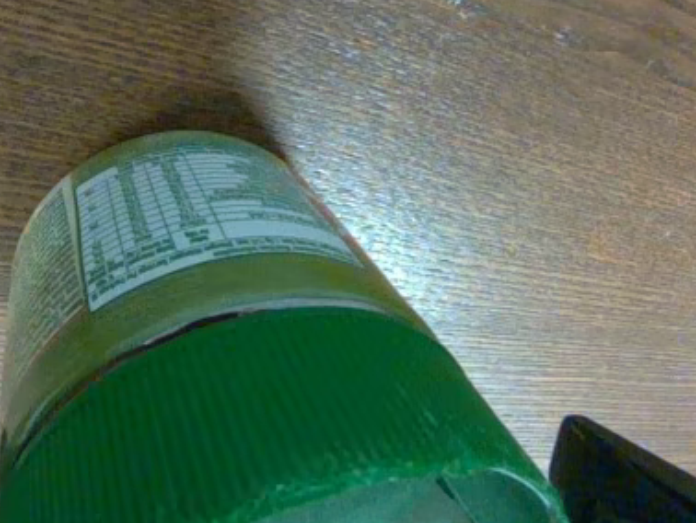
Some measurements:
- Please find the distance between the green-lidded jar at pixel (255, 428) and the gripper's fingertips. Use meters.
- 0.040m.
